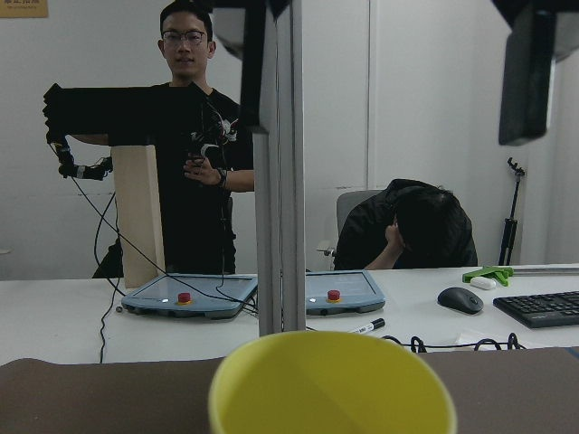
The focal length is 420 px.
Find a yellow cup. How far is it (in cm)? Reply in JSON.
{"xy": [290, 382], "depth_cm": 15.5}
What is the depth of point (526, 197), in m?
2.244
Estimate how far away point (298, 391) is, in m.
0.155
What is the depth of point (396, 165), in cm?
244.9
